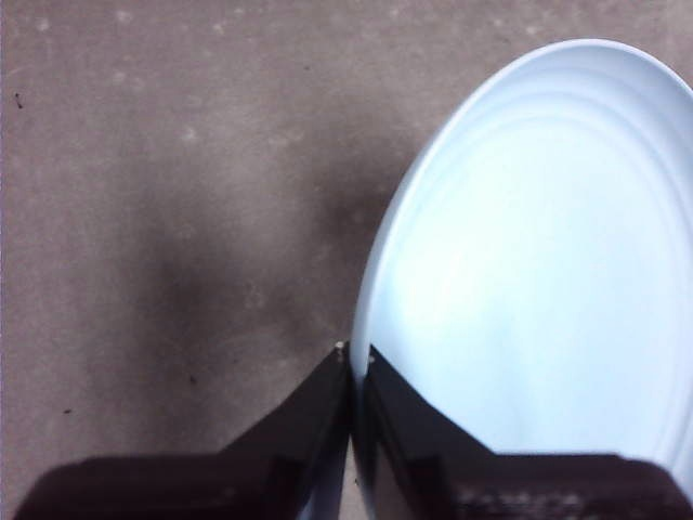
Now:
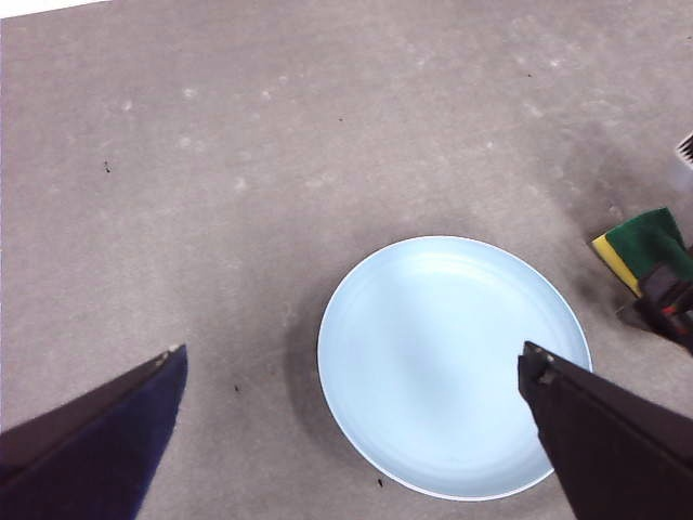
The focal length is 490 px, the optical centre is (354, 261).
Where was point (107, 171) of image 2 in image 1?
[19, 107]
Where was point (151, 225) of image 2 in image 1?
[78, 179]
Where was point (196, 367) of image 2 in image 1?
[142, 355]
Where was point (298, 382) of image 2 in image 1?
[265, 373]
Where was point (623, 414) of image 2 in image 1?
on the gripper
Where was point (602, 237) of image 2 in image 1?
hidden
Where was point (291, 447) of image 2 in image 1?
hidden
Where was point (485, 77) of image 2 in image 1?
[462, 37]
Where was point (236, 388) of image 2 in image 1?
[192, 379]
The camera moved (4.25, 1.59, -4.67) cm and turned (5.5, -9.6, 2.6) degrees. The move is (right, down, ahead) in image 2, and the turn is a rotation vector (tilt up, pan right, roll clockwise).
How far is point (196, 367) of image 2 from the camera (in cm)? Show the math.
Match in image 1: (142, 355)
Lens distortion: small
Corrected for the turn = (142, 355) rotated by (-5.5, 9.6, -2.6) degrees = (235, 406)
Shift in x = 235 − 196 = 39 px
Pixels from centre = 235 − 354 = -119 px
Depth = (focal length × move right − pixels from centre × move ahead) ÷ shift = (490 × 4.25 − (-119) × (-4.67)) ÷ 39 = (2082.5 − 555.73) ÷ 39 = 1526.77 ÷ 39 = 39.1 cm
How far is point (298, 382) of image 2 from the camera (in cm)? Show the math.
Match in image 1: (265, 373)
Lens distortion: small
Corrected for the turn = (265, 373) rotated by (-5.5, 9.6, -2.6) degrees = (353, 424)
Shift in x = 353 − 298 = 55 px
Pixels from centre = 353 − 354 = -1 px
Depth = (focal length × move right − pixels from centre × move ahead) ÷ shift = (490 × 4.25 − (-1) × (-4.67)) ÷ 55 = (2082.5 − 4.67) ÷ 55 = 2077.83 ÷ 55 = 37.8 cm
